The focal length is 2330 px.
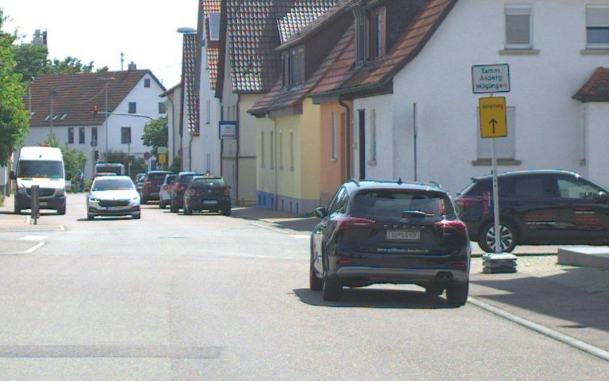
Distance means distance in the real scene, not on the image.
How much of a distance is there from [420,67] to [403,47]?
5.13 m

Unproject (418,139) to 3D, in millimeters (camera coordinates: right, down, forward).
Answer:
(2916, -1278, 59544)

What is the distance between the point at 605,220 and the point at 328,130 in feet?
114

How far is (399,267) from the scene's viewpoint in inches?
1102

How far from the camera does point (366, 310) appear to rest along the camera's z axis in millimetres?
27068

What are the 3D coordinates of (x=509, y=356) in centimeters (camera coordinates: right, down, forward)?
(181, 146, 2066)

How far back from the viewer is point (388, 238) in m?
28.0

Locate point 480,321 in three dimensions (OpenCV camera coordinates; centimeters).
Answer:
(194, 143, 2573)

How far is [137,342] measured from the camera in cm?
2125

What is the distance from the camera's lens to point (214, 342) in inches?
847

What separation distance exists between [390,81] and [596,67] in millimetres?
5349

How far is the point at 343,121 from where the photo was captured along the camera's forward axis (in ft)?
241

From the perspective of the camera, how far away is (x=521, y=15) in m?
59.8

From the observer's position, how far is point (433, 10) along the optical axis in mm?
64267

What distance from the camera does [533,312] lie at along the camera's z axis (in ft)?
88.0

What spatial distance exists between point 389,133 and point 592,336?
40.5 meters
